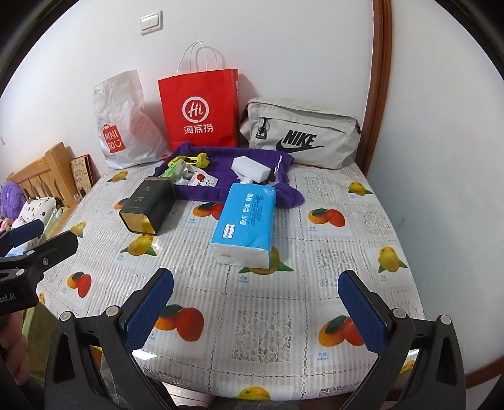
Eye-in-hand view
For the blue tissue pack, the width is 0.088 m.
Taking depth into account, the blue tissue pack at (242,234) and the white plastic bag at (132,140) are 0.484 m apart.
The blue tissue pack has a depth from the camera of 0.289 m.
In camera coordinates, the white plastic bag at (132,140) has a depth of 0.478 m.
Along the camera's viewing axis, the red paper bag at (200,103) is 0.490 m out.
